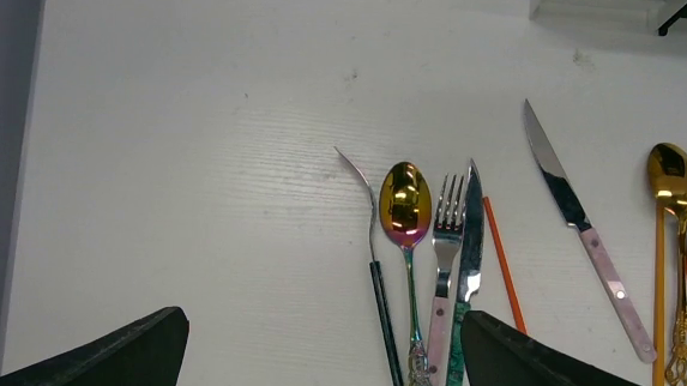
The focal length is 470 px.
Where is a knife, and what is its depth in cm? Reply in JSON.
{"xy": [546, 158], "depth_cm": 38.8}
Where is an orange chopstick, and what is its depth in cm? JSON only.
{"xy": [487, 206], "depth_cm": 38.8}
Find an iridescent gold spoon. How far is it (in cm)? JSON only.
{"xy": [405, 194], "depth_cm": 36.4}
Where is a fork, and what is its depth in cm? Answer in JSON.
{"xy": [447, 227], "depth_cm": 38.8}
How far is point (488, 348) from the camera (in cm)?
12.4
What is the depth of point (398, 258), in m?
0.39
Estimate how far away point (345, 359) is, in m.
0.39
